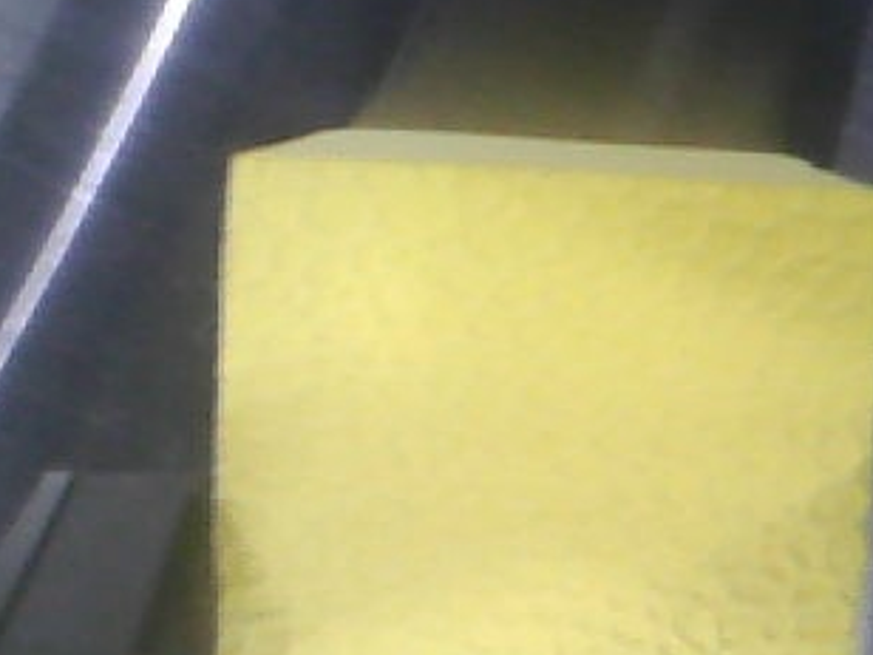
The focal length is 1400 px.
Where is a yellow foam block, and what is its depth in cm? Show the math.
Position in the image: (551, 384)
Edges: (220, 465), (868, 497)
Size in the image = √((868 - 220)² + (497 - 465)²) = 649 px
Physical size ≈ 5.2 cm
Distance = focal length · physical size / size in the image = 1400 · 5.2 / 649 = 11.2 cm
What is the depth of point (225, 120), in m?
0.173
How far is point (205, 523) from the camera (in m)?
0.108
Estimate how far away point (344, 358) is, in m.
0.112
